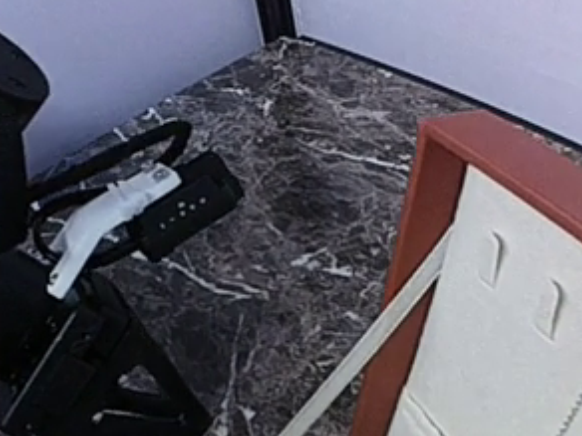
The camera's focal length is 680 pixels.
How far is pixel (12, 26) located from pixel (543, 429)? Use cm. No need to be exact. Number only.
57
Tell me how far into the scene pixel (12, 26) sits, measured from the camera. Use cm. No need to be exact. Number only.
59
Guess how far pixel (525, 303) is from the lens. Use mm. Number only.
193
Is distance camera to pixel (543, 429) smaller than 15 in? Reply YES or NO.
YES
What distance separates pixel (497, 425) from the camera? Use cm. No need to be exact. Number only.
21
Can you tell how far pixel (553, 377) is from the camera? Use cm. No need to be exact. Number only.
19
